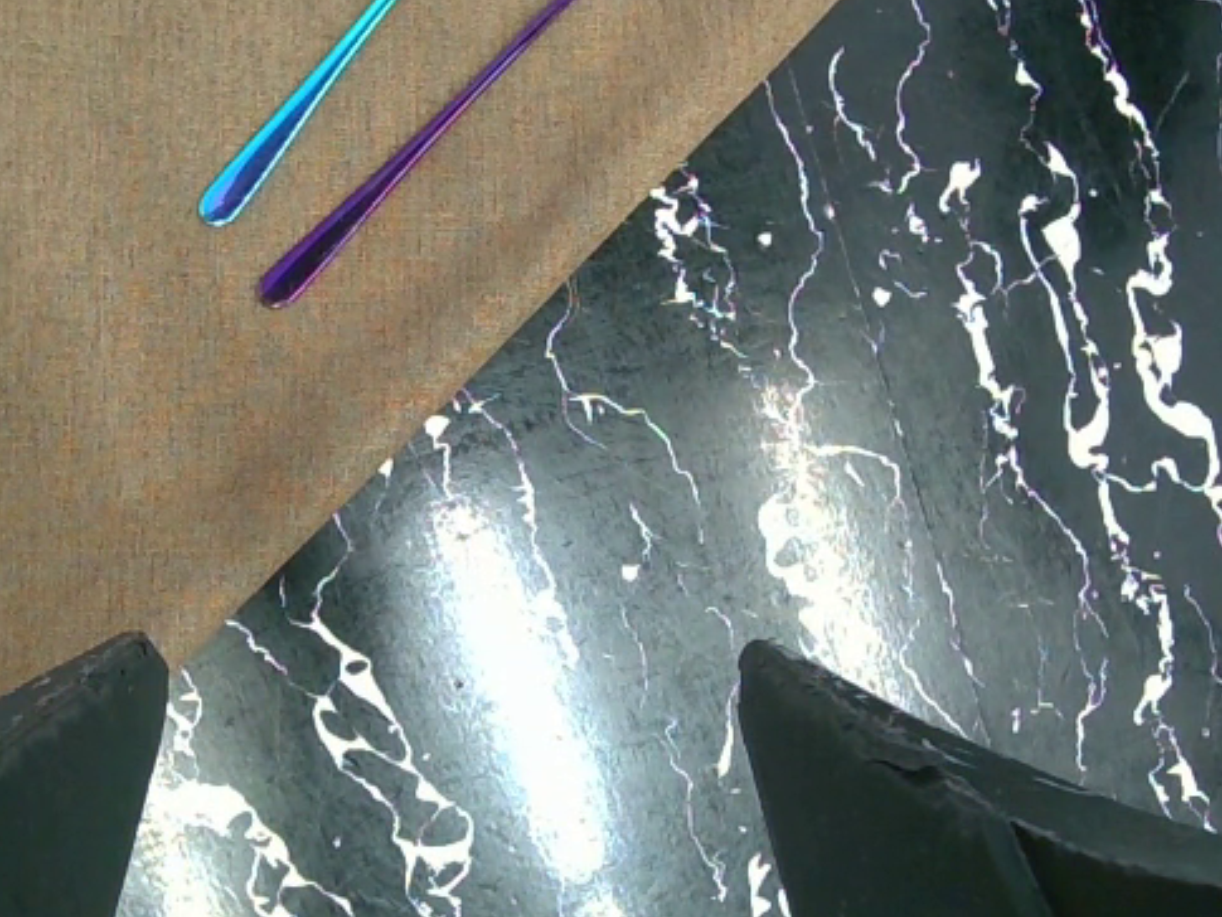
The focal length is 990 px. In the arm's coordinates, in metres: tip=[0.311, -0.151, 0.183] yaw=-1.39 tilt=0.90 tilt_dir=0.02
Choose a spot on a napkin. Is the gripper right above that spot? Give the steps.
Napkin: at (109, 437)
Going straight down, the gripper lands at: (355, 598)
Error right in the image: about -0.076 m
Error up in the image: about 0.050 m
Image right, in the arm's axes = (cos(yaw), sin(yaw)) = (cos(-1.39), sin(-1.39)) = (0.180, -0.984)
Image up, in the arm's axes = (-sin(yaw), cos(yaw)) = (0.984, 0.180)
Move = error right * image right + error up * image up = -0.076 * (0.180, -0.984) + 0.050 * (0.984, 0.180) = (0.036, 0.084) m
Goal = tip + move = (0.311, -0.151) + (0.036, 0.084) = (0.347, -0.067) m
Length of the move = sqrt(0.036^2 + 0.084^2) = 0.091 m
Lined up (within 0.02 m)? 0.091 >= 0.02, so no
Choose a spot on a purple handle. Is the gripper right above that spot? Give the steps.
Purple handle: at (318, 248)
Going straight down, the gripper lands at: (355, 598)
Error right in the image: about -0.014 m
Error up in the image: about 0.111 m
Image right, in the arm's axes = (cos(yaw), sin(yaw)) = (cos(-1.39), sin(-1.39)) = (0.180, -0.984)
Image up, in the arm's axes = (-sin(yaw), cos(yaw)) = (0.984, 0.180)
Move = error right * image right + error up * image up = -0.014 * (0.180, -0.984) + 0.111 * (0.984, 0.180) = (0.107, 0.034) m
Goal = tip + move = (0.311, -0.151) + (0.107, 0.034) = (0.418, -0.117) m
Length of the move = sqrt(0.107^2 + 0.034^2) = 0.112 m
Lined up (within 0.02 m)? 0.112 >= 0.02, so no
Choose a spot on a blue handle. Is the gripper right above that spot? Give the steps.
Blue handle: at (255, 159)
Going straight down, the gripper lands at: (355, 598)
Error right in the image: about -0.034 m
Error up in the image: about 0.137 m
Image right, in the arm's axes = (cos(yaw), sin(yaw)) = (cos(-1.39), sin(-1.39)) = (0.180, -0.984)
Image up, in the arm's axes = (-sin(yaw), cos(yaw)) = (0.984, 0.180)
Move = error right * image right + error up * image up = -0.034 * (0.180, -0.984) + 0.137 * (0.984, 0.180) = (0.129, 0.058) m
Goal = tip + move = (0.311, -0.151) + (0.129, 0.058) = (0.440, -0.093) m
Length of the move = sqrt(0.129^2 + 0.058^2) = 0.141 m
Lined up (within 0.02 m)? 0.141 >= 0.02, so no
